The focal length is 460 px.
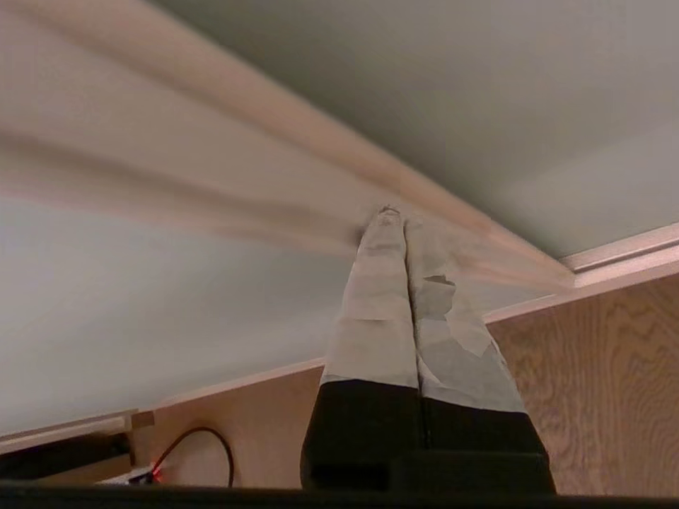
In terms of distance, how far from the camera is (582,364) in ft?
2.205

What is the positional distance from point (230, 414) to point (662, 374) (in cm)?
79.9

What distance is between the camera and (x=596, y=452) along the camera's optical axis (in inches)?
25.45

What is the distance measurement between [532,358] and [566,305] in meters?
0.099

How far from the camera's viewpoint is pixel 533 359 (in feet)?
2.320

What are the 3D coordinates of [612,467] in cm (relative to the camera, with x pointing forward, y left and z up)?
(63.4, -39.4, -30.8)

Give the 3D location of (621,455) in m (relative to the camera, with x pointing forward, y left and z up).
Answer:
(0.630, -0.404, -0.289)

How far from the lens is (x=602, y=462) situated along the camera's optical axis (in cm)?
64.1

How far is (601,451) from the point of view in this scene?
644mm

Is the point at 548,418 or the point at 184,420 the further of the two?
the point at 184,420

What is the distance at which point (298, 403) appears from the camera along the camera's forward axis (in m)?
0.906

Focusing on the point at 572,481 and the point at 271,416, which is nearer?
the point at 572,481

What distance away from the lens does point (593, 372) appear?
2.176 feet

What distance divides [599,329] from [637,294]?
0.075m

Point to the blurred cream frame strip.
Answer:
(298, 119)

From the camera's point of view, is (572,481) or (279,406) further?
(279,406)

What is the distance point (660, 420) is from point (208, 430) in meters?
0.853

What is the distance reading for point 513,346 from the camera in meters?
0.725
